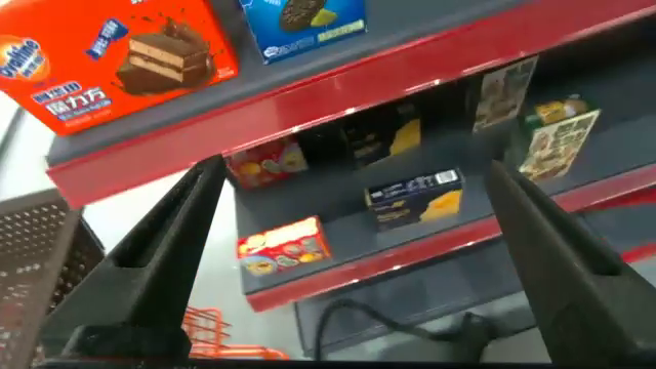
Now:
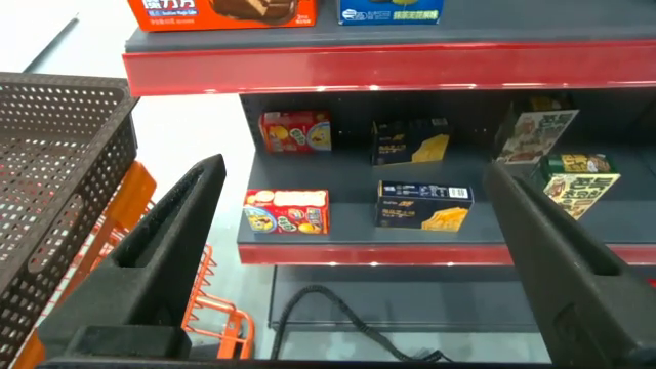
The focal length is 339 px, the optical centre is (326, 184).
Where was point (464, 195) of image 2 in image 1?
[453, 177]
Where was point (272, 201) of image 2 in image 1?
[264, 244]
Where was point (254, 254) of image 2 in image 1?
[265, 300]
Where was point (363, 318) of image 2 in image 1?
[394, 317]
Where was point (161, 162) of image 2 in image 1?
hidden
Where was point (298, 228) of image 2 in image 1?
[300, 260]
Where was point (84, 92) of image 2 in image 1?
[26, 213]
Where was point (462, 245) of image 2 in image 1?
[467, 224]
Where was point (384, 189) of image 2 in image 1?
[372, 196]
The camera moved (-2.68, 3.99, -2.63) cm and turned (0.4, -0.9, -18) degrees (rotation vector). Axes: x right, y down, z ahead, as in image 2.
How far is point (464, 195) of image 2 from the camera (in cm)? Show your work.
Same point in image 1: (453, 177)
Lens distortion: small
Corrected for the turn = (453, 177) rotated by (-0.4, 0.9, 18) degrees = (455, 220)
Shift in y = 220 - 195 = 25 px
Pixels from centre = 220 - 184 = 36 px
Depth = (focal length * move down - pixels from centre * move ahead) / shift = (339 * 3.99 - 36 * (-2.63)) / 25 = (1352.61 - (-94.68)) / 25 = 1447.29 / 25 = 57.9 cm
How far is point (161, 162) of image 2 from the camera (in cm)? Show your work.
Same point in image 1: hidden, so can't triangulate
Depth ~ 137.4 cm
